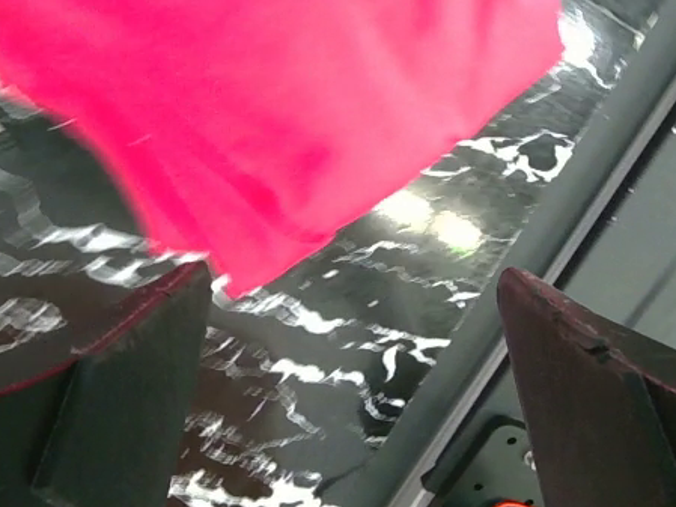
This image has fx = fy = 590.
Lateral offset, tool tip to the red cloth at pixel [271, 24] (mm)? Just the number. Positive means right.
-34
Distance from the jaw tips to the red cloth at pixel [271, 24] along the approach axis (mm)? Just the number.
118
